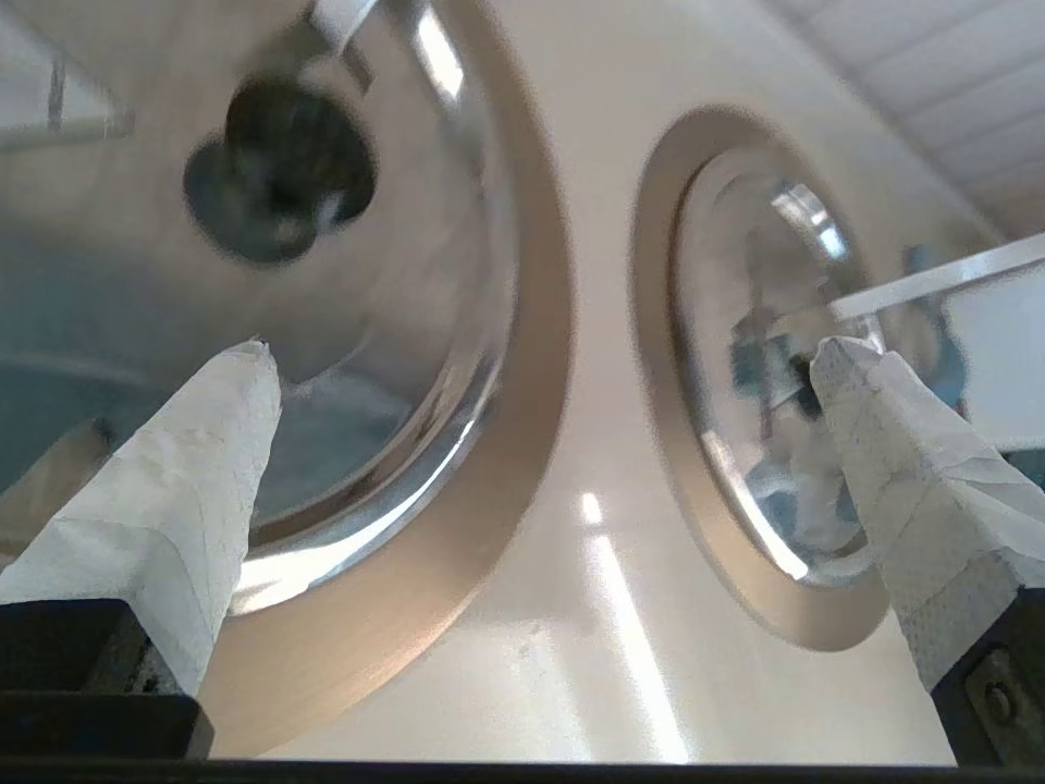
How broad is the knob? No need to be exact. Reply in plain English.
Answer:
The real-world width of the knob is close to 45 millimetres.
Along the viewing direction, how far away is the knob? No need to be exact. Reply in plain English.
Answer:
The knob appears at a camera distance of 215 millimetres.
